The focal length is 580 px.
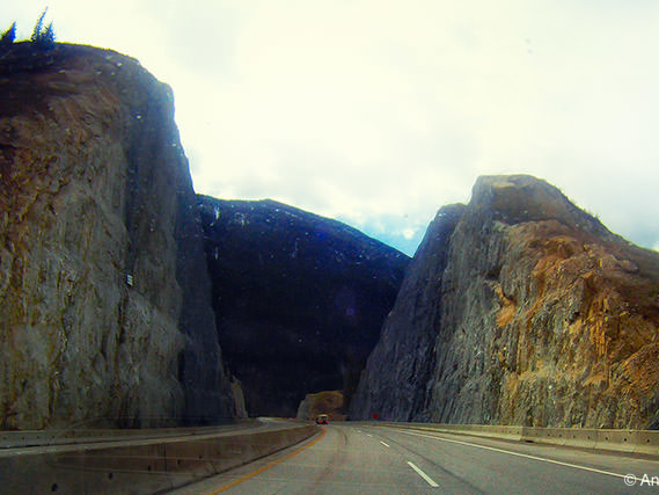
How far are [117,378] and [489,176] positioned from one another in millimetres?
36547

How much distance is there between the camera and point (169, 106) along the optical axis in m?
53.5

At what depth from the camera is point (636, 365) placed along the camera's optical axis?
76.8 ft

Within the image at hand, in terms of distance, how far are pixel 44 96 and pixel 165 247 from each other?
16.5 meters

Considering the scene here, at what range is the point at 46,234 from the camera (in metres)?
29.0

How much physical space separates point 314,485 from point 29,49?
46.0m

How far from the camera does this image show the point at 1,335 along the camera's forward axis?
24.8m

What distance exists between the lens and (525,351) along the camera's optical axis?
34909 millimetres

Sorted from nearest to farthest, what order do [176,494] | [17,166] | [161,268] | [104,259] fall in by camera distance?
[176,494] < [17,166] < [104,259] < [161,268]

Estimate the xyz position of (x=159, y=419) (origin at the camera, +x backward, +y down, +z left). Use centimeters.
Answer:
(-4146, 1194, 1177)

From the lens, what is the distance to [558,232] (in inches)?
1508

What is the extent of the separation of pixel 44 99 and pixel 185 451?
29449 millimetres

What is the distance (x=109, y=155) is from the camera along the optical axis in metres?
37.2

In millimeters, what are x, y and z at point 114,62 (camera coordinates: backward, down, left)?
(-43705, -13529, 15643)

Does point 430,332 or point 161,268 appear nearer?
point 161,268

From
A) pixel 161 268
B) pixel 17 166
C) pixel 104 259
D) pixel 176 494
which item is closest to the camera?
pixel 176 494

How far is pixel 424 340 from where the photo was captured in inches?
2531

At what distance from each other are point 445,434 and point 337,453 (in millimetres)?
20895

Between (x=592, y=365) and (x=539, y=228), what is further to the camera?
(x=539, y=228)

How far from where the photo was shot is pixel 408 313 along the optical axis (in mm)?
73155

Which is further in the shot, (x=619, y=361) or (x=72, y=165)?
(x=72, y=165)

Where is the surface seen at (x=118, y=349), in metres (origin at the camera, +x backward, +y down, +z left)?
(-36.58, 6.24, 12.82)

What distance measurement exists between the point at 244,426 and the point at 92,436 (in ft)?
82.4
